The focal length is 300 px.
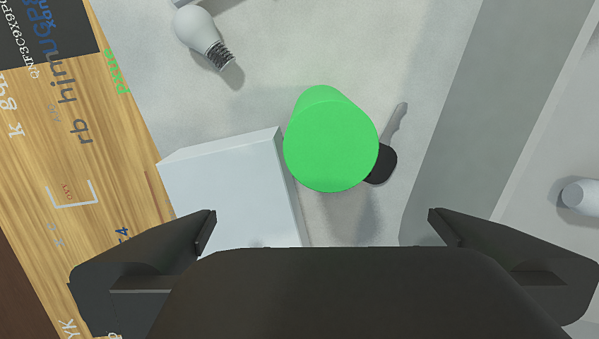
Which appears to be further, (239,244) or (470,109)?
(239,244)

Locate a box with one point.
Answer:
(238,191)

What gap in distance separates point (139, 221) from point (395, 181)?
0.18 metres

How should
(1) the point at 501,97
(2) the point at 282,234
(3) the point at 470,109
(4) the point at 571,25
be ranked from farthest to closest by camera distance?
(2) the point at 282,234, (3) the point at 470,109, (1) the point at 501,97, (4) the point at 571,25

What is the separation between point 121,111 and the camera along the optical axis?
0.616 feet

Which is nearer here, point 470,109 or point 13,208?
point 470,109

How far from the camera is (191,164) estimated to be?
0.528 feet

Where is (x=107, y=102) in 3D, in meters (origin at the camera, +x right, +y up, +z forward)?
(-0.118, 0.041, 0.186)

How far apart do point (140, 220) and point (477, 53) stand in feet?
0.75

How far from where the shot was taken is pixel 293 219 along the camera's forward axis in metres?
0.17

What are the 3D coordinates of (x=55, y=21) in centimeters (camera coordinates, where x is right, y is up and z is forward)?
(-13.8, 8.4, 17.2)

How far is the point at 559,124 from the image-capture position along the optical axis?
0.18m

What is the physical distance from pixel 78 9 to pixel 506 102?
22.2cm

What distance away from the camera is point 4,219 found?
0.21 metres

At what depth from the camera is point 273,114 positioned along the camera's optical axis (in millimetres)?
185

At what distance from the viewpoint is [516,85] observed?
0.401 feet

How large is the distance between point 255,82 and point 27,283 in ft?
5.89

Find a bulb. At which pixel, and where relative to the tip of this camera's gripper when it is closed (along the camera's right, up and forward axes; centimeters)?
(202,35), offset (-5.9, 8.6, 3.3)

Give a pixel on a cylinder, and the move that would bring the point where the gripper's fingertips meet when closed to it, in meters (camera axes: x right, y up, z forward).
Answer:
(329, 141), offset (0.001, 0.028, -0.019)

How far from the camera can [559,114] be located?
0.581 ft

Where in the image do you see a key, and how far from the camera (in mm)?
(386, 151), 187 mm
